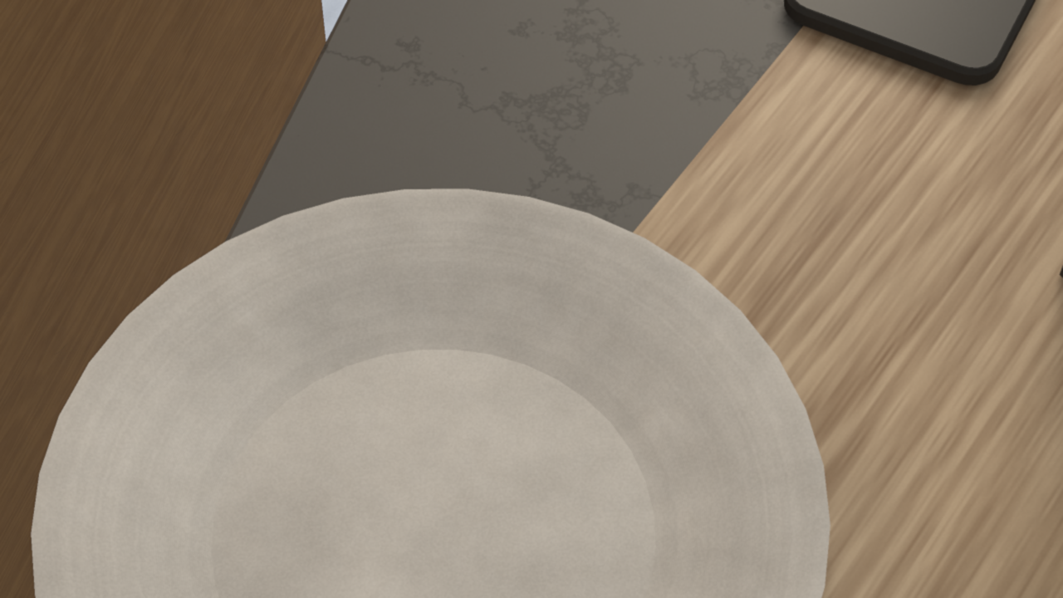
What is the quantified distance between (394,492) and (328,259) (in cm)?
7.9

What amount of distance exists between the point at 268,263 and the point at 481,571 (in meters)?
0.118

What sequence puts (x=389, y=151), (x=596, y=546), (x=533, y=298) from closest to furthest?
1. (x=596, y=546)
2. (x=533, y=298)
3. (x=389, y=151)

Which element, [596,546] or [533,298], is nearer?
[596,546]

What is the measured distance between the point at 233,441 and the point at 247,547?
35 mm

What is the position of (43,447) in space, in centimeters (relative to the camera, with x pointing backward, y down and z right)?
(-114.1, 7.9, -26.0)

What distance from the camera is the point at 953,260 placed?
2.213 ft

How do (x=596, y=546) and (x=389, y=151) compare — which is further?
(x=389, y=151)

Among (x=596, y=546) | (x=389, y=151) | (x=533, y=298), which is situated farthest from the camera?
(x=389, y=151)

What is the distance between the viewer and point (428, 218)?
0.658 m

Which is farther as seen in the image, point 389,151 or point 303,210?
point 389,151

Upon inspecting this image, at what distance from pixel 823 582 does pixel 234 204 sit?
0.819 meters

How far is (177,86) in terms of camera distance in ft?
3.923

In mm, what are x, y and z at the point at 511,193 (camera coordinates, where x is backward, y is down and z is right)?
(-690, -34, -7)

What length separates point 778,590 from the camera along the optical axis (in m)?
0.585

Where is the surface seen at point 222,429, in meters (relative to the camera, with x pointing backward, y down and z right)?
(-0.628, 0.038, -0.091)

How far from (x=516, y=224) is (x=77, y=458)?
0.150 metres

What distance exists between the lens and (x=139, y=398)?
623mm

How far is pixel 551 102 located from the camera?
2.337 ft

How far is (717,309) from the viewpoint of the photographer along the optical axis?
0.636 m

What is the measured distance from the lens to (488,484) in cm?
62.1

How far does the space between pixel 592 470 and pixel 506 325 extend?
0.055m

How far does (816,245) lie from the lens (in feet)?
2.223
